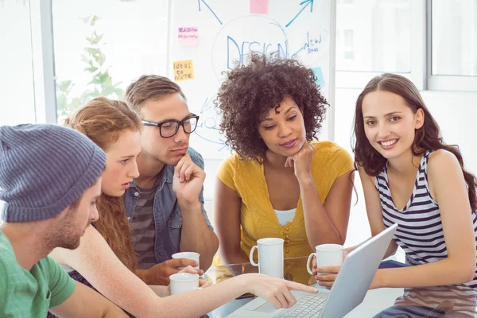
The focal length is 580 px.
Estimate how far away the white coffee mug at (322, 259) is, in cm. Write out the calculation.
Edges: (306, 263), (343, 251)
Actual size ≈ 10.2 cm
Apparent size = √((343 - 306)² + (263 - 251)²) = 39 px
Distance = focal length · actual size / apparent size = 580 · 10.2 / 39 = 151.7 cm
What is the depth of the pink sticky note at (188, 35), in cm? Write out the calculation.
Edges: (177, 36), (198, 36)
Actual size ≈ 11.0 cm
Apparent size = 198 - 177 = 21 px
Distance = focal length · actual size / apparent size = 580 · 11.0 / 21 = 303.8 cm
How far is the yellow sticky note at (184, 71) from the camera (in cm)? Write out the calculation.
Edges: (183, 60), (183, 80)
Actual size ≈ 10.7 cm
Apparent size = 80 - 60 = 20 px
Distance = focal length · actual size / apparent size = 580 · 10.7 / 20 = 310.3 cm
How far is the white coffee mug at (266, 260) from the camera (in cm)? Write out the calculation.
Edges: (266, 237), (266, 275)
Actual size ≈ 10.5 cm
Apparent size = 275 - 237 = 38 px
Distance = focal length · actual size / apparent size = 580 · 10.5 / 38 = 160.3 cm
